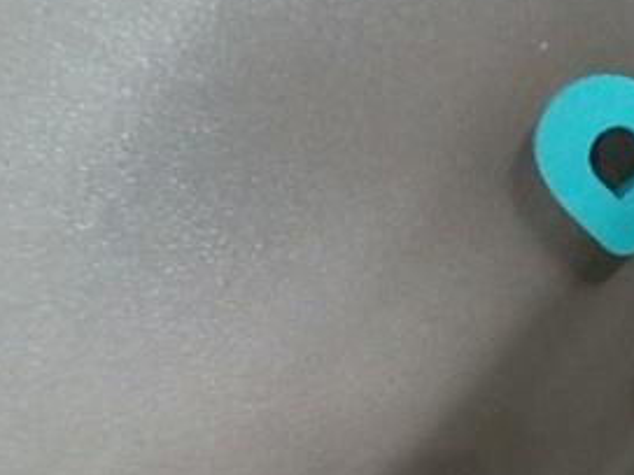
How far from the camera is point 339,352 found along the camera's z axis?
147mm

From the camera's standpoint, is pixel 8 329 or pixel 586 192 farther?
pixel 8 329

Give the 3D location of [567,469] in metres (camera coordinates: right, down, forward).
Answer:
(0.042, 0.039, 0.146)

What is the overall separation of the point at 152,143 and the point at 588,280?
0.071 m

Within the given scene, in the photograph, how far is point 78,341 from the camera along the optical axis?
0.151 metres

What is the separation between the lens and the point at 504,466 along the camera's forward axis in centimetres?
14.7

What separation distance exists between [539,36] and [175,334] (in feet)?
0.241

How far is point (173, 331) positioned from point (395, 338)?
0.035m

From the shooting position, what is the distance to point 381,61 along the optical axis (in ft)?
0.456

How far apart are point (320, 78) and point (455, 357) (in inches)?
1.91

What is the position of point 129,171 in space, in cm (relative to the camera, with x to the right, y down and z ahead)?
(-2.8, -1.0, 14.6)

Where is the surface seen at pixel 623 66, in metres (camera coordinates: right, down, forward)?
(0.047, -0.026, 0.135)

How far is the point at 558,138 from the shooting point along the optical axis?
0.429 feet

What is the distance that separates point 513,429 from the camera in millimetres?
146

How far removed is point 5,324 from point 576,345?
0.091 meters

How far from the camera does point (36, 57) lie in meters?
0.145

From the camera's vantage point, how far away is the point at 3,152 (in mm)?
147

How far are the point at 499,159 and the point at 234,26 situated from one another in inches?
1.74

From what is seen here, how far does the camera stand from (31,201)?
14.8 cm
